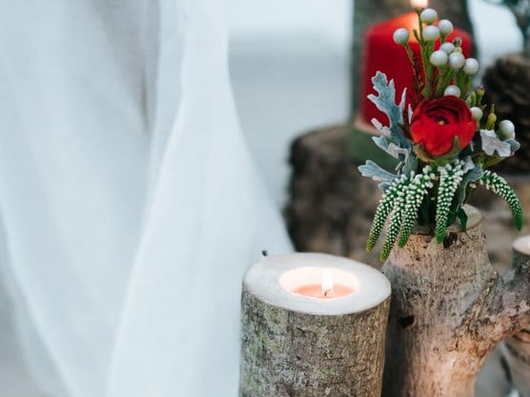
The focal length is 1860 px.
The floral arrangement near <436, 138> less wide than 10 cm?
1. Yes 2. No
1. Yes
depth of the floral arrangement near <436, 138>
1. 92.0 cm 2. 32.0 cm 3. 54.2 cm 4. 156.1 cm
1. 92.0 cm
